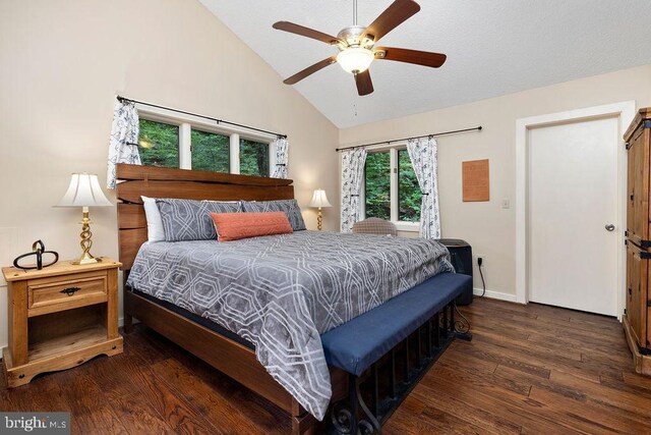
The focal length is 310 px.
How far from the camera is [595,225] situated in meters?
3.09

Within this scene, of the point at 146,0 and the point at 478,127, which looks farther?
the point at 478,127

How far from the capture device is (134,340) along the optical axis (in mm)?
2537

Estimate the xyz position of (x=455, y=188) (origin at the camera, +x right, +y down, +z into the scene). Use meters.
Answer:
(1.65, -0.36, 3.90)

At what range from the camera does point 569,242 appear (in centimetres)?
325

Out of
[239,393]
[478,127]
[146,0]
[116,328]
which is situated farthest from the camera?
[478,127]

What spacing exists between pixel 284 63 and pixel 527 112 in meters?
2.88

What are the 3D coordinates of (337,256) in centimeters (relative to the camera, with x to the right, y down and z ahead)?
(7, 24, 187)

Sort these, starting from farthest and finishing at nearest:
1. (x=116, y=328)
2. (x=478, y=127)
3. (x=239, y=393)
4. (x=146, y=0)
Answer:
(x=478, y=127) > (x=146, y=0) > (x=116, y=328) > (x=239, y=393)

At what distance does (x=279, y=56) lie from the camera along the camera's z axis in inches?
148

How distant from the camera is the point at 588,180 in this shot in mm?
3113

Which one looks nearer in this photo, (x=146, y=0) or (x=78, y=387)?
(x=78, y=387)

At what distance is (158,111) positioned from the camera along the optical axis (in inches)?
116

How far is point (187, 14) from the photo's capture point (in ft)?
10.5

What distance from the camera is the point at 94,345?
2191 millimetres

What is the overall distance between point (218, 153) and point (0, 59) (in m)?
1.81

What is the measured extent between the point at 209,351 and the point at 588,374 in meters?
2.42

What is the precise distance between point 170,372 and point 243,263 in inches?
41.8

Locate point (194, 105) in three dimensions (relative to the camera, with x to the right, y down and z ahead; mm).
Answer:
(-1388, -1188, 3244)

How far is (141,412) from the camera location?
1.66m

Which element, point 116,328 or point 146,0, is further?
point 146,0

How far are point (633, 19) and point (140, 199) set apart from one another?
435 centimetres

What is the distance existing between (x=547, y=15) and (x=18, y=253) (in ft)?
14.9
